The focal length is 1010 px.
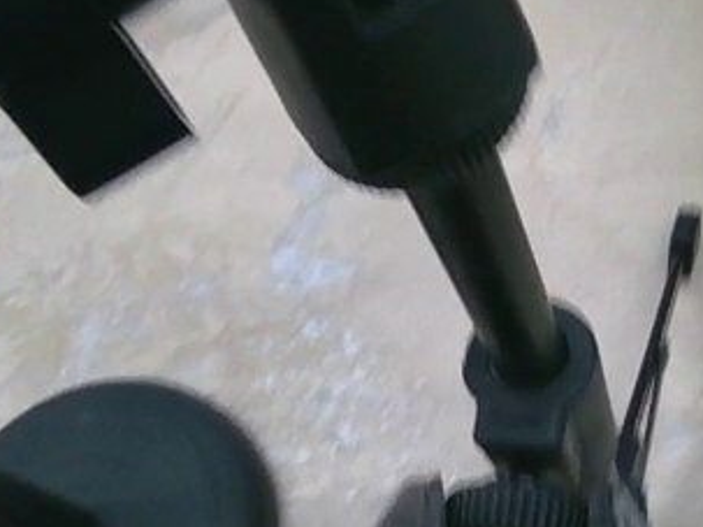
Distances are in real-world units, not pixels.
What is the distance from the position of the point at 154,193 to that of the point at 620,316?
0.178 meters

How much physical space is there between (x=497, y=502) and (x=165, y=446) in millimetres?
201

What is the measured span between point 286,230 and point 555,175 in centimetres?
9.5

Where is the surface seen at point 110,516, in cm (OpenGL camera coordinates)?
(-7.1, -7.7, -31.4)

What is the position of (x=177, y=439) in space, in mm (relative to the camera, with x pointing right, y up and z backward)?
(-52, -55, -322)

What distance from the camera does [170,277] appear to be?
36.8cm

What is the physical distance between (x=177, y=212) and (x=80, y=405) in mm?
80

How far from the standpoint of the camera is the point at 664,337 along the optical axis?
0.298 meters

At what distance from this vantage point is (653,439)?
0.934 feet

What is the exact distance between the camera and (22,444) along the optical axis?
1.110 feet

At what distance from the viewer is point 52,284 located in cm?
38.3

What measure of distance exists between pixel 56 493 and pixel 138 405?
1.41 inches

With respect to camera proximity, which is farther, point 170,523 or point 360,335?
point 360,335

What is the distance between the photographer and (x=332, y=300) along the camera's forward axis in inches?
13.50

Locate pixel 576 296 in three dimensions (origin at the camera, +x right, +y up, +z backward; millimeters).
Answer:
(72, -10, -315)

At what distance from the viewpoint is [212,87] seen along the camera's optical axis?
15.92 inches

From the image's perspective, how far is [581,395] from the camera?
148 mm

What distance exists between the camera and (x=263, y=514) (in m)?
0.304

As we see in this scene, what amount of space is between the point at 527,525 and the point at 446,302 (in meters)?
0.195
